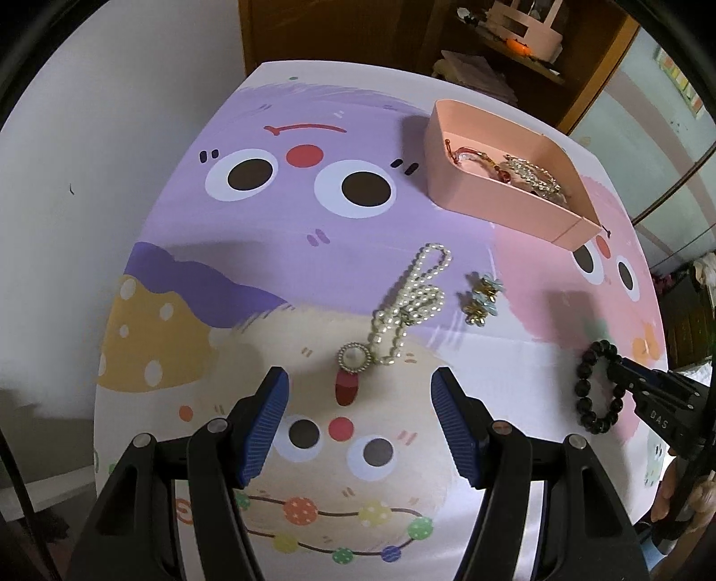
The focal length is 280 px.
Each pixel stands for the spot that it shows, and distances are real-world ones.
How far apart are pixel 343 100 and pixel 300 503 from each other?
37.6cm

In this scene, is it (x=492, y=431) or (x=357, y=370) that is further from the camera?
(x=357, y=370)

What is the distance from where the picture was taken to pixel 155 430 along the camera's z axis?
0.426 feet

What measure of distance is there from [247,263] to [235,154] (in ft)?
0.402

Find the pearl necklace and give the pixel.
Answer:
[405,304]

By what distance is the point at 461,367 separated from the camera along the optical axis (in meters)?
0.168

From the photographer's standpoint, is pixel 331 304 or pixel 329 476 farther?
pixel 331 304

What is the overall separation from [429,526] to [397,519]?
2.4cm

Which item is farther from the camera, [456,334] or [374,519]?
[456,334]

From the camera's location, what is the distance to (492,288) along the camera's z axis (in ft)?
0.608

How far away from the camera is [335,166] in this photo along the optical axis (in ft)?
0.705

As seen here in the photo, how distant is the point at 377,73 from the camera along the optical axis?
0.296 meters

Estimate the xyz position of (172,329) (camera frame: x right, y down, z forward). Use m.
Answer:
(-0.122, 0.017, 0.154)

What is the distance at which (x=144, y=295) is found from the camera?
15.9 cm

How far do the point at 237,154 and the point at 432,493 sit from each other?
310 mm

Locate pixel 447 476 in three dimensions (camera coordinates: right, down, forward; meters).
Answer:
(0.058, 0.109, 0.142)

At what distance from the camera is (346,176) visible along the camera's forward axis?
0.695 ft

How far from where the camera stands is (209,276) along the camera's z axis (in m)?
0.170
